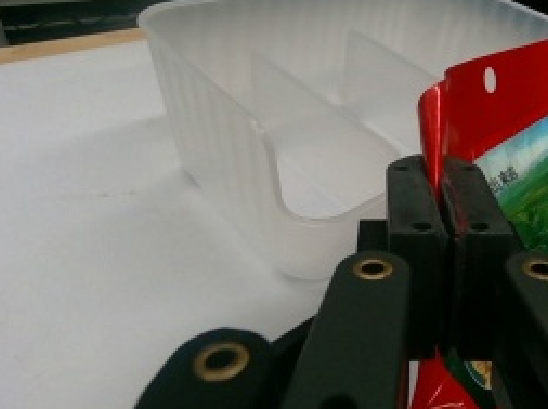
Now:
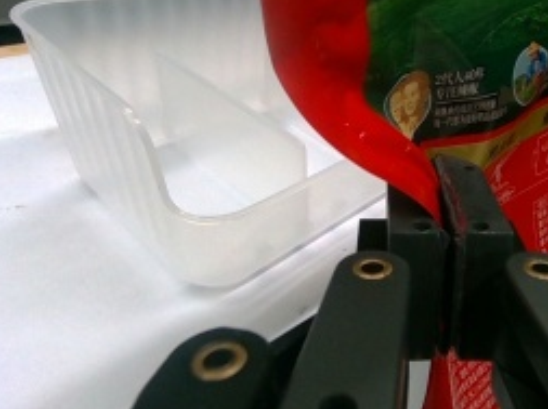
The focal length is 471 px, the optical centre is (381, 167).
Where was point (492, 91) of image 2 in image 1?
moved
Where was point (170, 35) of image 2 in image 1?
[264, 35]
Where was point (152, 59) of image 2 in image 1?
[248, 58]
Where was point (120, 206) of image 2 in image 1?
[224, 198]
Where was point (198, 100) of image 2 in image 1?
[291, 100]
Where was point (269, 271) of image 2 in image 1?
hidden
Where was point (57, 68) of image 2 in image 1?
[179, 73]
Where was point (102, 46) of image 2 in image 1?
[206, 46]
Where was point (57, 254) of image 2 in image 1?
[169, 239]
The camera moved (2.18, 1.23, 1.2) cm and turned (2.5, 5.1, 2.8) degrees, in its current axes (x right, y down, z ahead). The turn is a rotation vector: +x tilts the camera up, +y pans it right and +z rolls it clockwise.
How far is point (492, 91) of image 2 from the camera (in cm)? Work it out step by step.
In image 1: it moved, so can't triangulate
Estimated depth ≈ 12.2 cm
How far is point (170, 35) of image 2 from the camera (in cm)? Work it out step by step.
In image 1: (264, 35)
Lens distortion: small
Without the rotation = (264, 35) rotated by (-2.5, -5.1, -2.8) degrees = (214, 61)
Shift in x = 214 - 170 = 44 px
Pixels from centre = 214 - 381 = -167 px
Depth = (focal length × move right - pixels from centre × move ahead) / shift = (471 × 2.18 - (-167) × 1.2) / 44 = (1026.78 - (-200.4)) / 44 = 1227.18 / 44 = 27.9 cm
